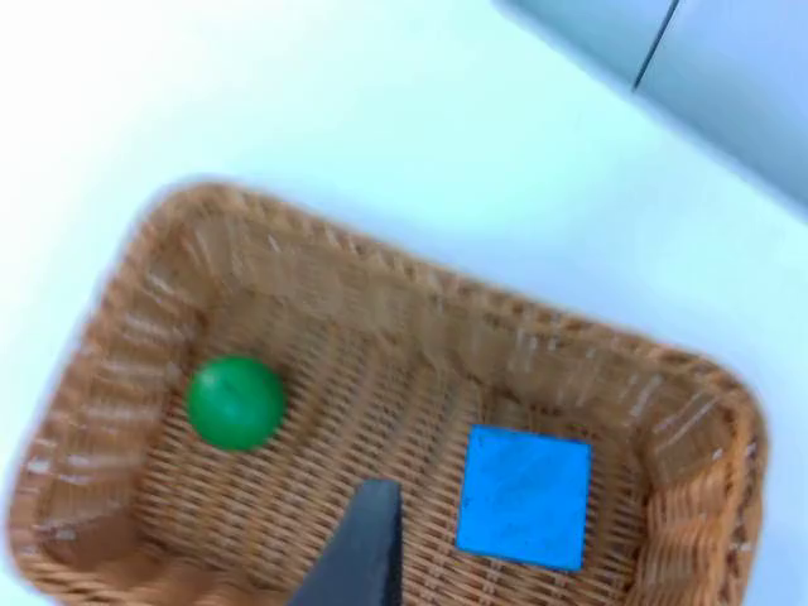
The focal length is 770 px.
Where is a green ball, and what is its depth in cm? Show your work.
Pixel: (235, 402)
Edges: (186, 403), (285, 403)
Size in the image = 285 - 186 = 99 px
Real size ≈ 4.3 cm
Depth = focal length · real size / size in the image = 770 · 4.3 / 99 = 33.4 cm
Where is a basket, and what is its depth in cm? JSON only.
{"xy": [681, 529], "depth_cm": 33.4}
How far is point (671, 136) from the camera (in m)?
0.408
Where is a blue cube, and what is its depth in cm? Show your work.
Pixel: (527, 495)
Edges: (517, 561), (535, 434)
Size in the image = √((535 - 517)² + (561 - 434)²) = 128 px
Real size ≈ 4.9 cm
Depth = focal length · real size / size in the image = 770 · 4.9 / 128 = 29.5 cm
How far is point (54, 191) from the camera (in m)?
0.412
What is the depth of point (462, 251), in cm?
39.5
